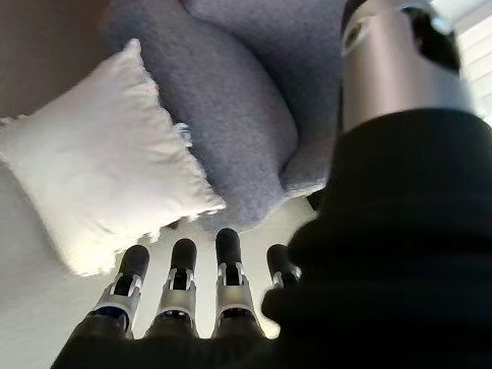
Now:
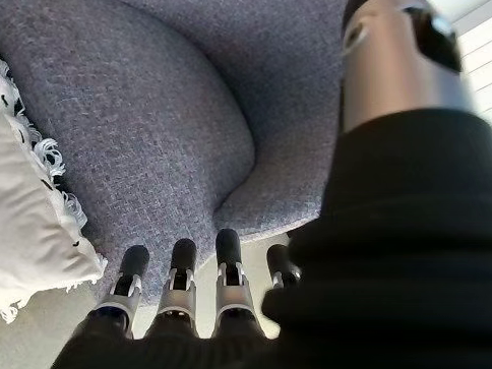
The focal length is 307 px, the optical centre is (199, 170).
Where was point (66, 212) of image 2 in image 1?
[198, 169]
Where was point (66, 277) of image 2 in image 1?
[206, 205]
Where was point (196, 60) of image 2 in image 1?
[253, 60]
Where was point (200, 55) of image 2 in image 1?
[254, 55]
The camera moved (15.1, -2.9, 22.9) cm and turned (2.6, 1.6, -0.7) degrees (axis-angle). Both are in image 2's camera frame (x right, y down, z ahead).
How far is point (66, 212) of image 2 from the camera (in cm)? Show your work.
Same point in image 1: (198, 169)
Lens distortion: small
Without the rotation = (198, 169) rotated by (-2.6, -1.6, 0.7) degrees = (189, 183)
Parallax in x = 189 − 66 = 123 px
Pixels from centre = 189 − 199 = -10 px
Depth = (focal length × move right − pixels from centre × move ahead) / parallax = (307 × 15.1 − (-10) × 22.9) / 123 = (4635.7 − (-229)) / 123 = 4864.7 / 123 = 39.6 cm
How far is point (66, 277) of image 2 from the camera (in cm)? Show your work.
Same point in image 1: (206, 205)
Lens distortion: small
Without the rotation = (206, 205) rotated by (-2.6, -1.6, 0.7) degrees = (197, 219)
Parallax in x = 197 − 66 = 131 px
Pixels from centre = 197 − 199 = -2 px
Depth = (focal length × move right − pixels from centre × move ahead) / parallax = (307 × 15.1 − (-2) × 22.9) / 131 = (4635.7 − (-45.8)) / 131 = 4681.5 / 131 = 35.7 cm
